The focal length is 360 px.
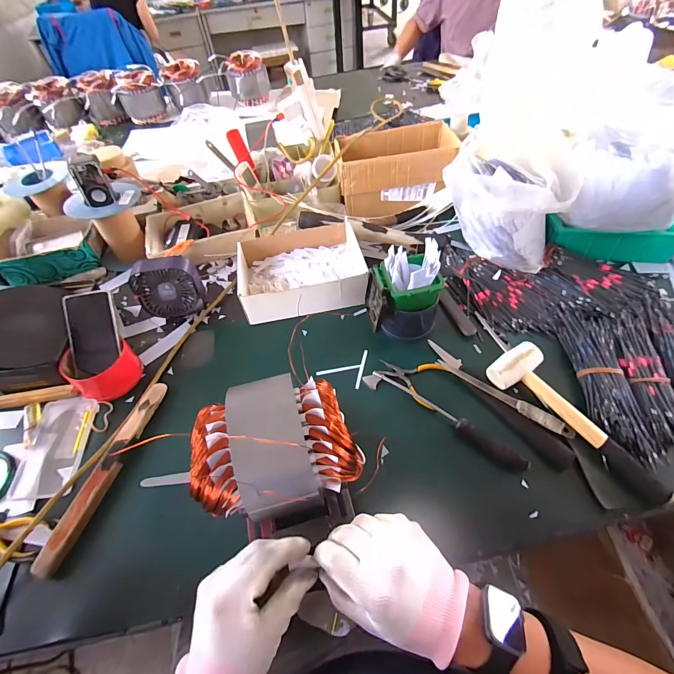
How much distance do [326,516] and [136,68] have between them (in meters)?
1.631

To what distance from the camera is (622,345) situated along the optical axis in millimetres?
563

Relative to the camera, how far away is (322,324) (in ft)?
2.246

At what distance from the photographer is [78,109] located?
1.278 meters

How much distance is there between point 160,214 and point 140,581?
74.8cm

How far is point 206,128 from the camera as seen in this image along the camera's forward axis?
3.066 ft

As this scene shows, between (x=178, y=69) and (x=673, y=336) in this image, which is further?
(x=178, y=69)

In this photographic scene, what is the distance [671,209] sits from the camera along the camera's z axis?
59.9cm

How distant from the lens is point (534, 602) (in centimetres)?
97.3

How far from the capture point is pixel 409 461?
1.677 ft

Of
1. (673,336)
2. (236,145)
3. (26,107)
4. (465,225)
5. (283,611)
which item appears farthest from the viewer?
(26,107)

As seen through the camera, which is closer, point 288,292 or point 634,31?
point 288,292

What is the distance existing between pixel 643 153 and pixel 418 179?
15.58 inches

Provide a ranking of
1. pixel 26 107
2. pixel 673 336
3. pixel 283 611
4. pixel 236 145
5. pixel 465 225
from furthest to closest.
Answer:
pixel 26 107, pixel 236 145, pixel 465 225, pixel 673 336, pixel 283 611

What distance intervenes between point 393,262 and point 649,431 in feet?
1.403

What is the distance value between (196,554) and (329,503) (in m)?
0.183

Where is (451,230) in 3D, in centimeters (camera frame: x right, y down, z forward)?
(25.7, -24.0, 80.0)

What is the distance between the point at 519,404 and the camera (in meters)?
0.531

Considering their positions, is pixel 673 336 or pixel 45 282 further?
pixel 45 282

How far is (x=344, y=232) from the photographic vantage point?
0.754m

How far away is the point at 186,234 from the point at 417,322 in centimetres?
57.2

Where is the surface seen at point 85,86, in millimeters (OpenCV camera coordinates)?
(-874, -872, 1243)

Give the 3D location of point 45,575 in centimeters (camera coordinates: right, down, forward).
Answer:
(-35.7, 29.3, 43.8)
